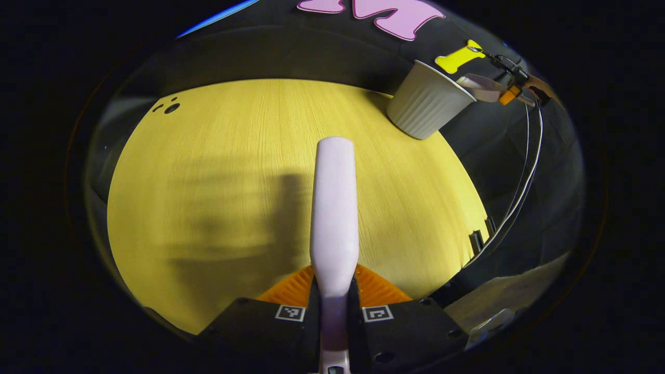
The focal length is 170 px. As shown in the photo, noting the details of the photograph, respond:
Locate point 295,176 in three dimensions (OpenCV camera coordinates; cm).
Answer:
(-5.6, -2.3, 24.1)

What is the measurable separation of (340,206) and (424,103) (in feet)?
1.26

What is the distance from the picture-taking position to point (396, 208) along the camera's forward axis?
0.27 meters

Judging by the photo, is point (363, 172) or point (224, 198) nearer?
point (224, 198)

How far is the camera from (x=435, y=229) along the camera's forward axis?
284 mm

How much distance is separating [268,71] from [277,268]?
0.49 metres

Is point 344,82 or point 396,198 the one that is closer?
point 396,198

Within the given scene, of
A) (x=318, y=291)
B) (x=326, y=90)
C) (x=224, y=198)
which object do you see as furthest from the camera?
(x=326, y=90)

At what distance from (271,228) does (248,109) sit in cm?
27.2

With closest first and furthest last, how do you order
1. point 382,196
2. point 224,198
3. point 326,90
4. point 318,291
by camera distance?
point 318,291, point 224,198, point 382,196, point 326,90

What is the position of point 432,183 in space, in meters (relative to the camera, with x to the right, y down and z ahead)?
(0.233, -0.020, 0.340)

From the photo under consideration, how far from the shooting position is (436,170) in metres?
0.37

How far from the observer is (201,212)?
0.17 metres

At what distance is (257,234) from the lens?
0.614 feet

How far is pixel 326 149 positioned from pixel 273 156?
0.469 feet

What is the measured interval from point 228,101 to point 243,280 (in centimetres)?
39.3

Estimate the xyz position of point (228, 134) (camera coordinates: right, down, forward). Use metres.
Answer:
(-0.183, -0.111, 0.235)

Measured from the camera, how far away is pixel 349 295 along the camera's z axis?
0.09 metres

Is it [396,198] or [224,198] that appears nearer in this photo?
[224,198]

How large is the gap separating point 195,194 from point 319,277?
215mm

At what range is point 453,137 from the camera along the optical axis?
472 mm

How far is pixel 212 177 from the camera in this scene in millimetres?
199

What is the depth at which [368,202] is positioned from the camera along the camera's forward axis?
257mm
